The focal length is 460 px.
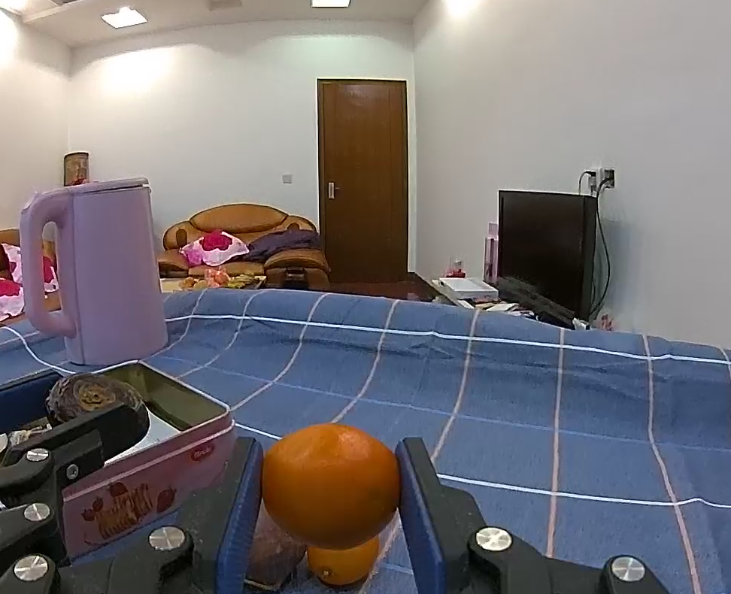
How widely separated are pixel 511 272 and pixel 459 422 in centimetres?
188.2

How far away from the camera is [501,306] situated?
199.6 centimetres

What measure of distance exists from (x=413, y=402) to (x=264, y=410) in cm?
13.1

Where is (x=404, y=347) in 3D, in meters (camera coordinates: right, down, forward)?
(0.038, 0.050, 0.452)

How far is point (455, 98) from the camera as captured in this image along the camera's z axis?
10.573ft

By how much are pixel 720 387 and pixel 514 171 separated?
7.303 ft

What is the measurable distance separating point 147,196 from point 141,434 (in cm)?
43.8

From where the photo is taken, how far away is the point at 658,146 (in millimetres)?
1225

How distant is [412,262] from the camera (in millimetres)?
4727

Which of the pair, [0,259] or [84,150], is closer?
[0,259]

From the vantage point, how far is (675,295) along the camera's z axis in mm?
1206

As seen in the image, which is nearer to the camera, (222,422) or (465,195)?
(222,422)

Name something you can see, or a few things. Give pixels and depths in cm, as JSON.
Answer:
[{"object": "brown fruit", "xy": [275, 554], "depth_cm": 18.3}]

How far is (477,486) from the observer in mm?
281

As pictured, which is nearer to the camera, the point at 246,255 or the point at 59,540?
the point at 59,540

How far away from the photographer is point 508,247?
214.2cm

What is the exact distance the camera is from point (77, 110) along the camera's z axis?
384.0 centimetres

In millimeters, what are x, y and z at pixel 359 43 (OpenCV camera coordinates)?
(-9, -2575, 4200)
